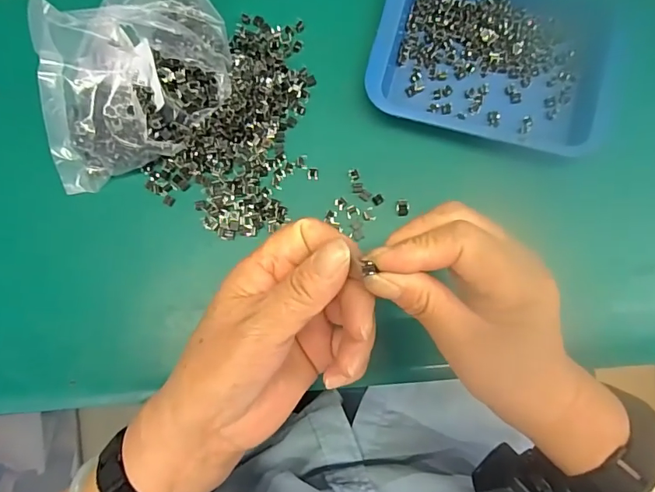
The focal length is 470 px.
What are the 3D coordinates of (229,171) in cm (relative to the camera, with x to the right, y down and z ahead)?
(-6.8, -5.1, 32.5)

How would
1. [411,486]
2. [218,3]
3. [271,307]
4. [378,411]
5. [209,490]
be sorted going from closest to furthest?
[271,307], [209,490], [411,486], [218,3], [378,411]

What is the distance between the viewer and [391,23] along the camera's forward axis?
1.043 ft

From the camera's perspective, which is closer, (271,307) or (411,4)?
(271,307)

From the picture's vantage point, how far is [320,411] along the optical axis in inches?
16.37

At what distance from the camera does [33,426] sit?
895mm

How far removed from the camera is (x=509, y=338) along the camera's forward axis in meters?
0.210

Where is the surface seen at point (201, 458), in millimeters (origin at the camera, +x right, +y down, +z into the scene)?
(-61, 103, 227)

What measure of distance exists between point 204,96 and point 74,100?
0.081m

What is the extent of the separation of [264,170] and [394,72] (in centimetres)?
11.4

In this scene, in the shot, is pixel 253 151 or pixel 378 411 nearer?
pixel 253 151

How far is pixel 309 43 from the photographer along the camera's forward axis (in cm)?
34.1

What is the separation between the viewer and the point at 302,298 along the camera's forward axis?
0.694 ft

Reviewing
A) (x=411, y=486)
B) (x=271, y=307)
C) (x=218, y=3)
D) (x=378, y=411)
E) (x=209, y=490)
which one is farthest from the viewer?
(x=378, y=411)

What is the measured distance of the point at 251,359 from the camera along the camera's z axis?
0.690ft

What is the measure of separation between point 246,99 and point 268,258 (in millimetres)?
138

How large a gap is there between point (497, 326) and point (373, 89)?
178mm

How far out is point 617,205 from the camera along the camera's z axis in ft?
1.091

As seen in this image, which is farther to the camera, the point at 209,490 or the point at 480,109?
the point at 480,109

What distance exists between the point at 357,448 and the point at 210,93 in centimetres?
29.4

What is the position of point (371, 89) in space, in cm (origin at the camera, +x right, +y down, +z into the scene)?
(2.9, -10.3, 31.3)

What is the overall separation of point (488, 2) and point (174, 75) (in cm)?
22.1

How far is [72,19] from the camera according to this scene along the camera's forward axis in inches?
10.67
